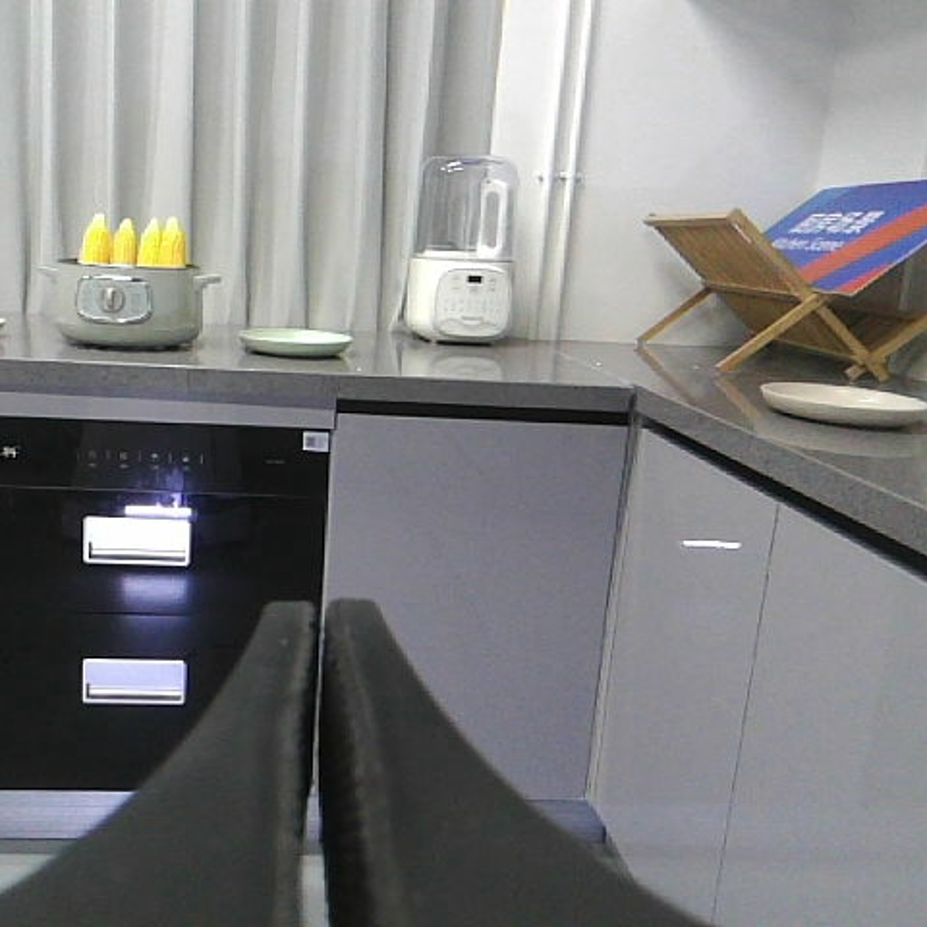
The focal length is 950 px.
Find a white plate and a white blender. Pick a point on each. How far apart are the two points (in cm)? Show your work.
White plate: pixel (812, 400), depth ≈ 121.4 cm
White blender: pixel (460, 284), depth ≈ 184.1 cm
Difference across the image ≈ 43.0 cm
Depth difference = 184.1 − 121.4 = 62.7 cm
Straight-line distance = √(difference across the image² + depth difference²) = √(43.0² + 62.7²) = 76.0 cm
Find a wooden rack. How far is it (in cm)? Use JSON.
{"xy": [738, 265], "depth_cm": 175.2}
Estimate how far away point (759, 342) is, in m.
1.62
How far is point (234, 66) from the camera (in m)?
1.92
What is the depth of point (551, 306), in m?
2.06
